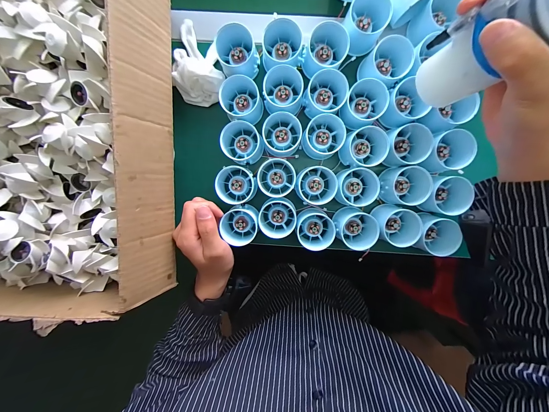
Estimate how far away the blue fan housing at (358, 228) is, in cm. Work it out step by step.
Edges: (335, 228), (379, 228)
True size ≈ 6.3 cm
Size in pixels = 379 − 335 = 44 px
Focal length ≈ 230 px
Depth = focal length × true size ÷ size in pixels = 230 × 6.3 ÷ 44 = 32.9 cm
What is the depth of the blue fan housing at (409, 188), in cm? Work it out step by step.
Edges: (380, 185), (433, 185)
True size ≈ 7.5 cm
Size in pixels = 433 − 380 = 53 px
Depth = focal length × true size ÷ size in pixels = 230 × 7.5 ÷ 53 = 32.5 cm
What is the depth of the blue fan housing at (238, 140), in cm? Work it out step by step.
Edges: (219, 142), (263, 142)
True size ≈ 6.1 cm
Size in pixels = 263 − 219 = 44 px
Depth = focal length × true size ÷ size in pixels = 230 × 6.1 ÷ 44 = 31.9 cm
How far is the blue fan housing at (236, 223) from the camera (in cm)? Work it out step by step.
Edges: (238, 204), (238, 246)
True size ≈ 6.1 cm
Size in pixels = 246 − 204 = 42 px
Depth = focal length × true size ÷ size in pixels = 230 × 6.1 ÷ 42 = 33.4 cm
